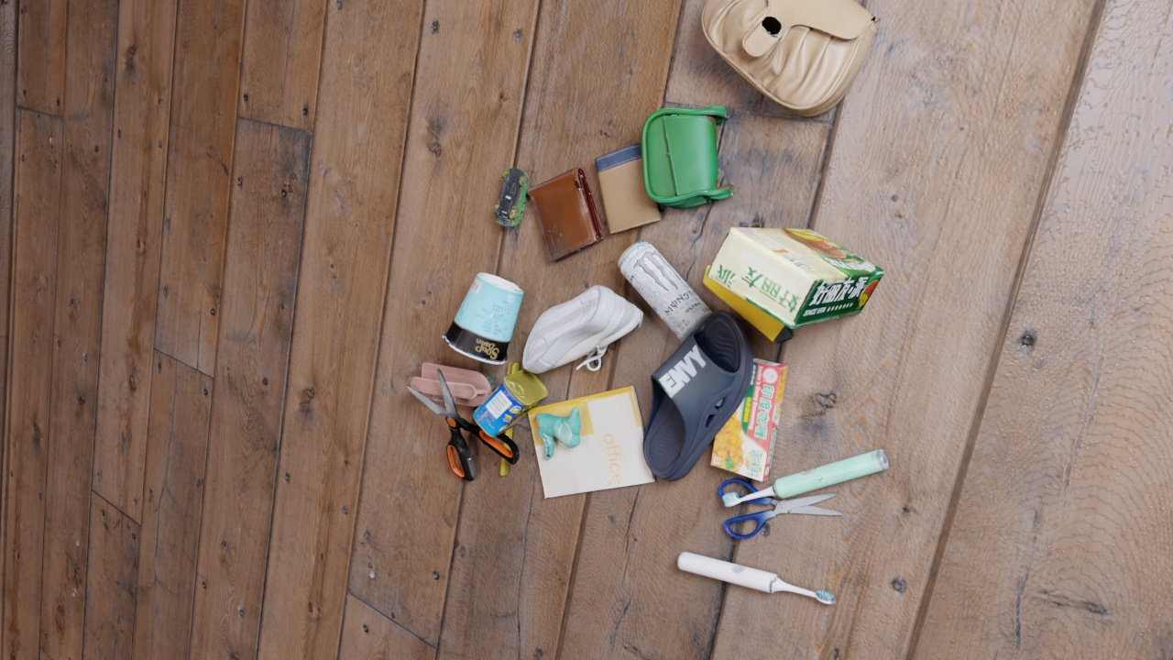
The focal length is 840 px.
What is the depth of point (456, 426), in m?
1.358
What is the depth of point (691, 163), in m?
1.092
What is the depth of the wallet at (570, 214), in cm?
126.5
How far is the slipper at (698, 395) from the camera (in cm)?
112.3
